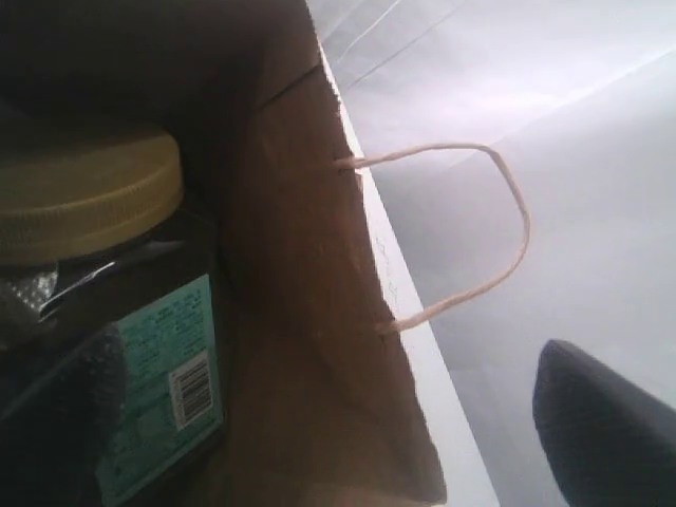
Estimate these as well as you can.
Query: The spot at column 556, row 415 — depth?
Result: ~11 centimetres
Query: Which of the two, the spot at column 513, row 203 or the spot at column 653, row 145, is further from the camera?
Result: the spot at column 513, row 203
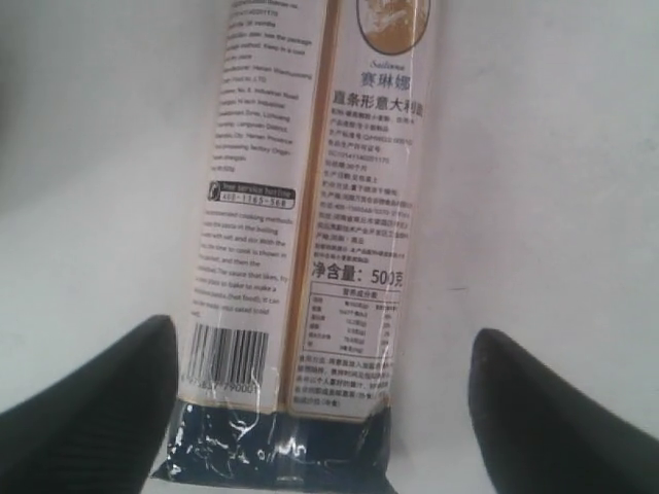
Query: The long dark noodle packet located at column 310, row 206 — depth?
Result: ~20 centimetres
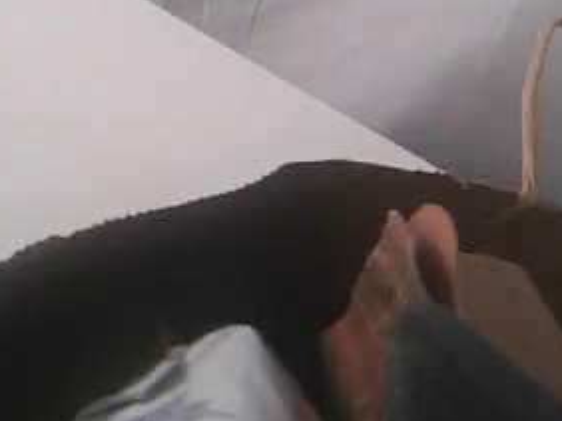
Query: The spot at column 281, row 40 — depth?
Result: ~69 centimetres
